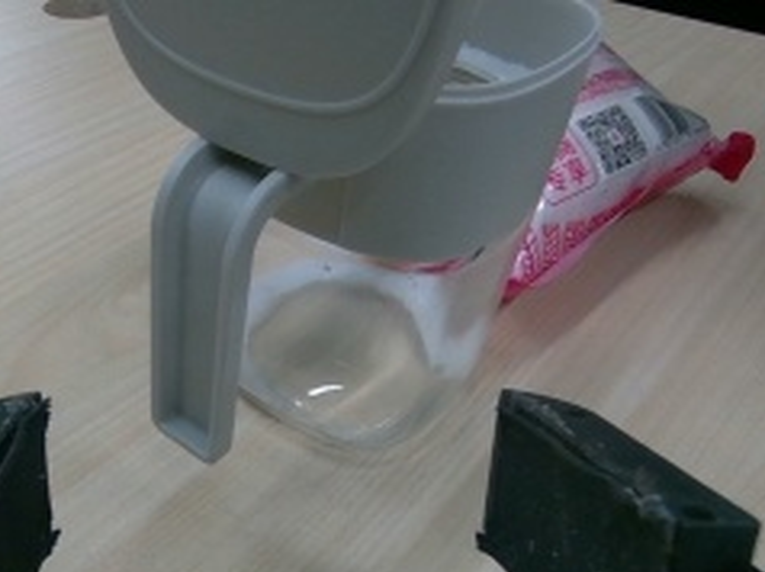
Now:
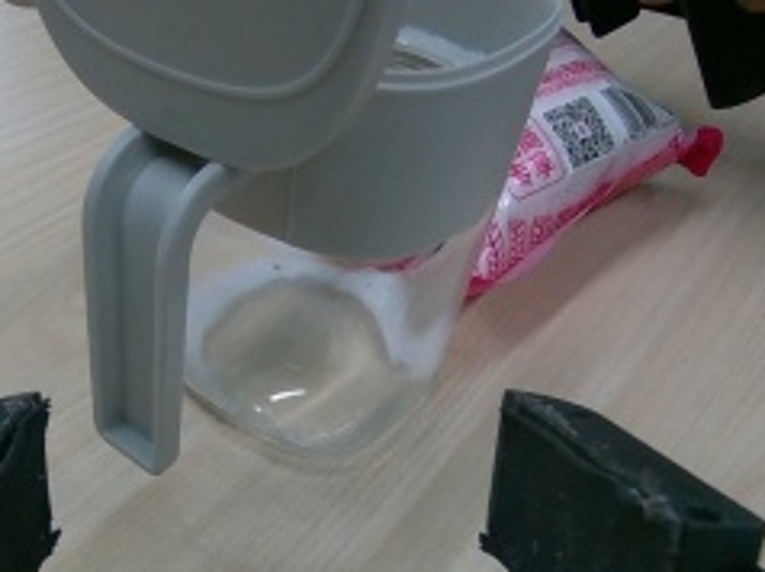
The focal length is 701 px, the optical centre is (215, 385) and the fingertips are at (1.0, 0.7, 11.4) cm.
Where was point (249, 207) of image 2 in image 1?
[304, 212]
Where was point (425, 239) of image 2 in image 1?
[469, 243]
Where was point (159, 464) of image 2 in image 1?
[213, 453]
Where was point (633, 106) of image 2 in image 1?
[665, 113]
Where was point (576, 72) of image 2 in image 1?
[610, 81]
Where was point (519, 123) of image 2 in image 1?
[560, 134]
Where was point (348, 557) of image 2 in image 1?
[390, 545]
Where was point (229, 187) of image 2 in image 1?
[290, 195]
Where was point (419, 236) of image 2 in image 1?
[463, 240]
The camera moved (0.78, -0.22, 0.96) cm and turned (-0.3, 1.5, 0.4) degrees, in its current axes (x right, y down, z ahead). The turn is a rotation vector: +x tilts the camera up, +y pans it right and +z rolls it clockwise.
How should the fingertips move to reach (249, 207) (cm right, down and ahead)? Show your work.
Match in image 1: (304, 212)
Lens distortion: small
Without the rotation = (304, 212) rotated by (0.3, -1.5, -0.4) degrees = (284, 208)
Disparity in x = 284 - 249 = 35 px
Pixels from centre = 284 - 215 = 69 px
Depth = (focal length · move right - pixels from centre · move ahead) / disparity = (701 · 0.78 - 69 · 0.96) / 35 = (546.78 - 66.24) / 35 = 480.54 / 35 = 13.7 cm
Right of the camera = (x - centre x) · depth / focal length = (249 - 215) · 13.7 / 701 = 0.7 cm
Down from the camera = (y - centre y) · depth / focal length = (207 - 385) · 13.7 / 701 = -3.5 cm
Offset = (right, down, depth) - fingertips = (0.7, -3.5, 13.7) - (1.0, 0.7, 11.4) = (-0.3, -4.2, 2.3) cm
Between the fingers? no
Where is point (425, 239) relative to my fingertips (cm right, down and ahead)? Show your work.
Match in image 1: (469, 243)
Lens distortion: small
Without the rotation = (469, 243) rotated by (0.3, -1.5, -0.4) degrees = (448, 239)
Disparity in x = 448 - 425 = 23 px
Pixels from centre = 448 - 215 = 233 px
Depth = (focal length · move right - pixels from centre · move ahead) / disparity = (701 · 0.78 - 233 · 0.96) / 23 = (546.78 - 223.68) / 23 = 323.1 / 23 = 14.0 cm
Right of the camera = (x - centre x) · depth / focal length = (425 - 215) · 14.0 / 701 = 4.2 cm
Down from the camera = (y - centre y) · depth / focal length = (239 - 385) · 14.0 / 701 = -2.9 cm
Offset = (right, down, depth) - fingertips = (4.2, -2.9, 14.0) - (1.0, 0.7, 11.4) = (3.2, -3.6, 2.6) cm
Between the fingers? no
